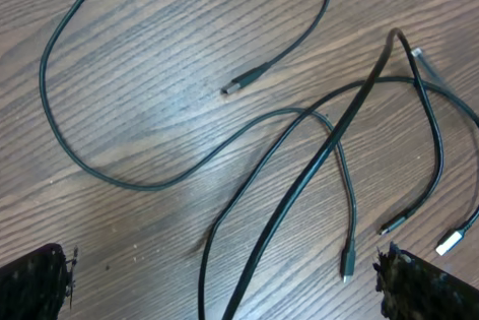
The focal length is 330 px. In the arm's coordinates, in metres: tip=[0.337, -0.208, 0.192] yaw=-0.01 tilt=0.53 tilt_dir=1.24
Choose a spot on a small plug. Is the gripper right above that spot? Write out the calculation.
Small plug: at (453, 238)
Going straight down, the gripper lands at: (187, 195)
Offset right in the picture ≈ 0.266 m
Offset up in the picture ≈ -0.046 m
Picture right, in the arm's axes = (cos(yaw), sin(yaw)) = (cos(-0.01), sin(-0.01)) = (1.000, -0.010)
Picture up, in the arm's axes = (-sin(yaw), cos(yaw)) = (0.010, 1.000)
Move = offset right * picture right + offset up * picture up = 0.266 * (1.000, -0.010) + (-0.046) * (0.010, 1.000) = (0.266, -0.049) m
Target = tip + move = (0.337, -0.208) + (0.266, -0.049) = (0.603, -0.257) m
Distance to move = sqrt(0.266^2 + (-0.049)^2) = 0.270 m
Lined up (within 0.02 m)? 0.270 >= 0.02, so no
